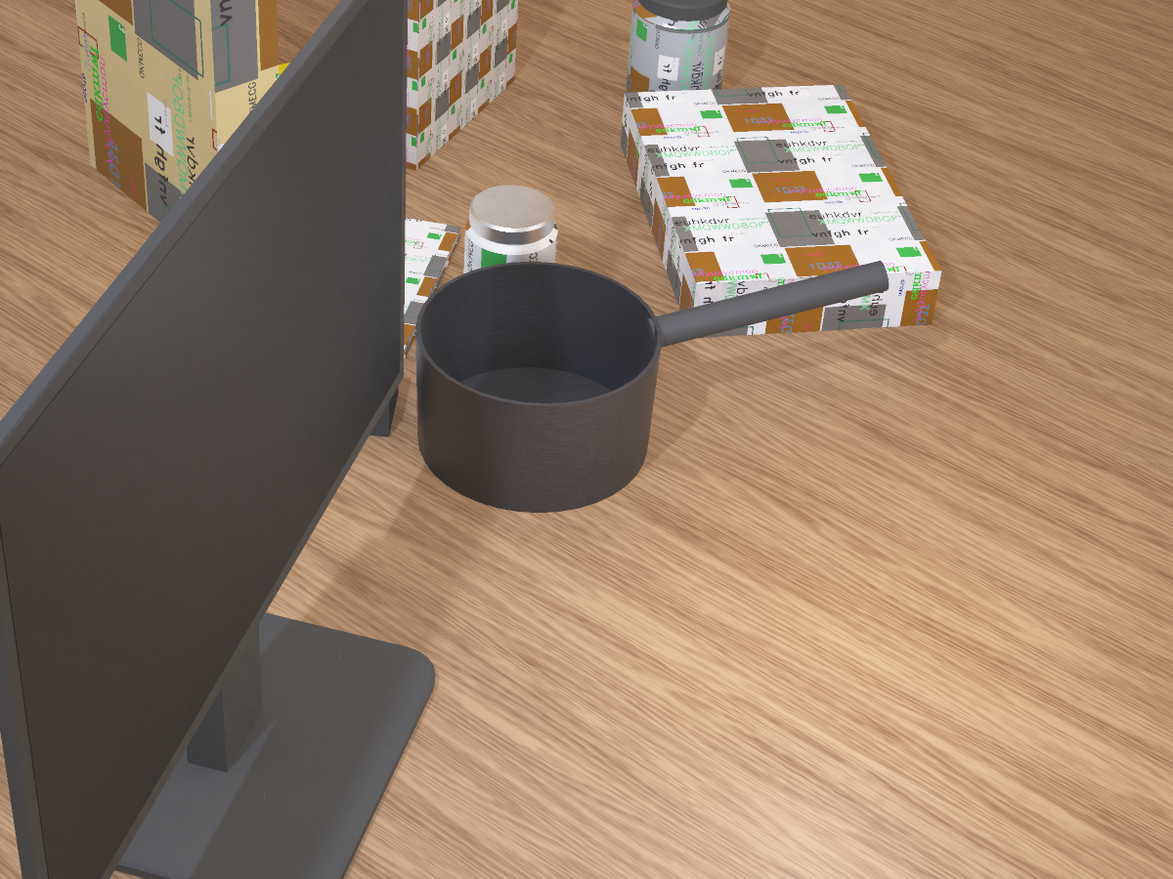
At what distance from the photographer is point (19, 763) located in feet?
3.226

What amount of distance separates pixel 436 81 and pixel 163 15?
27.6 cm

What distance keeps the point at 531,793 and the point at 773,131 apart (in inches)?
28.57

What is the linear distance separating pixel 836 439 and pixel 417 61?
0.479 metres

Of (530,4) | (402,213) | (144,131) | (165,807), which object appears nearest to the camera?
(165,807)

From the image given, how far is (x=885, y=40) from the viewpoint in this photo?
209.5 centimetres

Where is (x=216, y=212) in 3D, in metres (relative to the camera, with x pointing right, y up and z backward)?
(-0.178, 0.109, -1.069)

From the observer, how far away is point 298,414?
126.4 cm

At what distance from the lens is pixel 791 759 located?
1.362m

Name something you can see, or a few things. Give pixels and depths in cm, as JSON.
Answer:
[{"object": "box", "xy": [774, 202], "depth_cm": 176.2}]

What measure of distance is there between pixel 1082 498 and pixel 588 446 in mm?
360

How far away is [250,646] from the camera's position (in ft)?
4.277

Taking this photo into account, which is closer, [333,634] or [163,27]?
[333,634]

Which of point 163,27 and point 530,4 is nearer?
point 163,27

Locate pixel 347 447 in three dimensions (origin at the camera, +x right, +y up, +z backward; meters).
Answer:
(-0.148, -0.005, -1.375)

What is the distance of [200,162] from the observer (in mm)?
1686

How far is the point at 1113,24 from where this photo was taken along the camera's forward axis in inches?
84.58

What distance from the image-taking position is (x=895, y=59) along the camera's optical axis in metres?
2.068
